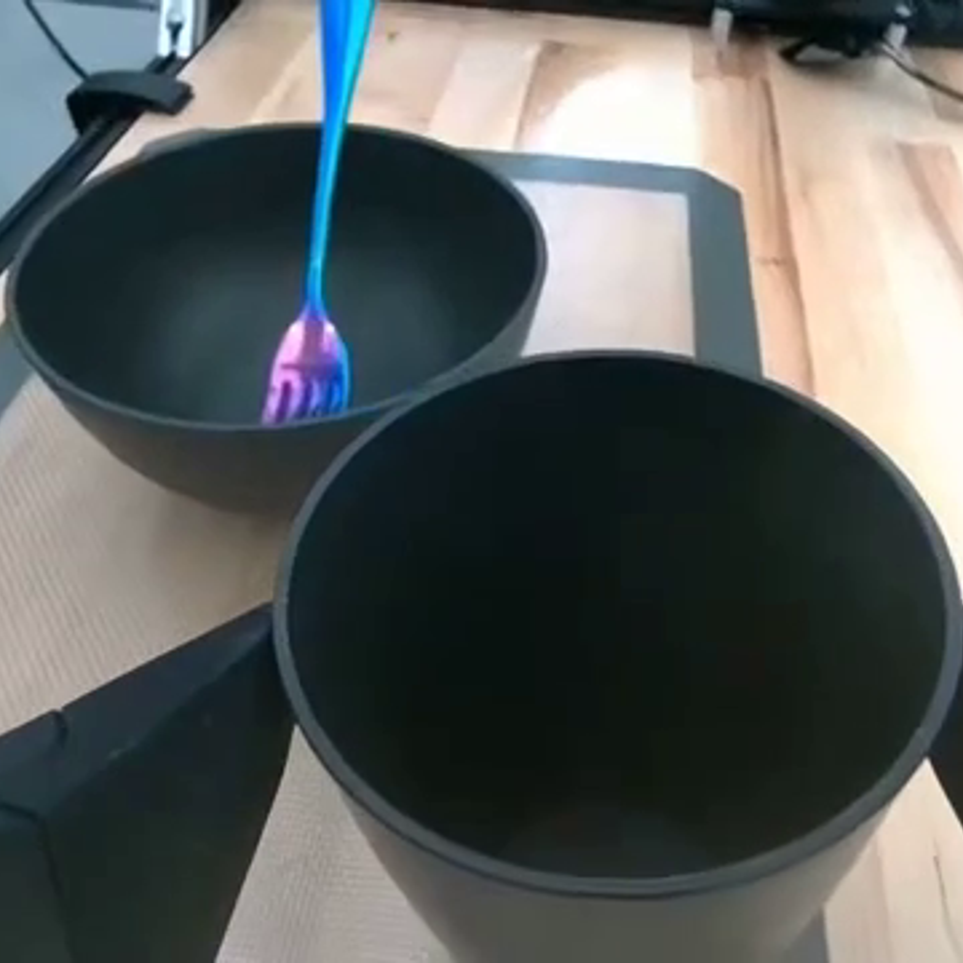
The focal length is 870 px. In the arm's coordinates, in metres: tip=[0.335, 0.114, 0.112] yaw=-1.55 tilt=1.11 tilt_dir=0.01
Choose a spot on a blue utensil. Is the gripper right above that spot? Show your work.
Blue utensil: at (311, 359)
Going straight down, the gripper lands at: (569, 882)
Gap right in the image ~ -0.074 m
Gap up in the image ~ 0.144 m
Image right, in the arm's axes = (cos(yaw), sin(yaw)) = (cos(-1.55), sin(-1.55)) = (0.021, -1.000)
Image up, in the arm's axes = (-sin(yaw), cos(yaw)) = (1.000, 0.021)
Move = gap right * image right + gap up * image up = -0.074 * (0.021, -1.000) + 0.144 * (1.000, 0.021) = (0.142, 0.077) m
Target = tip + move = (0.335, 0.114) + (0.142, 0.077) = (0.477, 0.191) m
Length of the move = sqrt(0.142**2 + 0.077**2) = 0.162 m
Lined up (within 0.02 m)? 0.162 >= 0.02, so no
